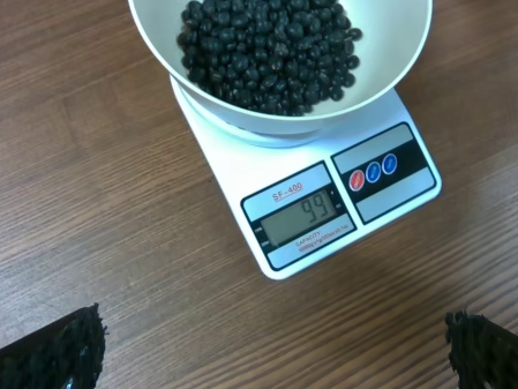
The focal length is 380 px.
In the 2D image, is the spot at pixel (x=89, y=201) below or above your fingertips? Above.
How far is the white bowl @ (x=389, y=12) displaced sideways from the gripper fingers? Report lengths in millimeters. Right: 68 mm.
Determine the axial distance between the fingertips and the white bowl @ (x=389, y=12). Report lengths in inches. 7.9 in.
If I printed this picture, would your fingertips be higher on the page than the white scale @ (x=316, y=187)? No.
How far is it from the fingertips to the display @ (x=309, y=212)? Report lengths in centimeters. 17.1 cm.
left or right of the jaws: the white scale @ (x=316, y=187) Right.
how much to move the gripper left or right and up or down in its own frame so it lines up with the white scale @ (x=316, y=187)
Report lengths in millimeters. Right: 22 mm / down: 38 mm.
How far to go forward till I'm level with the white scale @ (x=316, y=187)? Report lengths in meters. 0.171 m.
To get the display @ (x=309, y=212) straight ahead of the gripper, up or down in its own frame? Down.
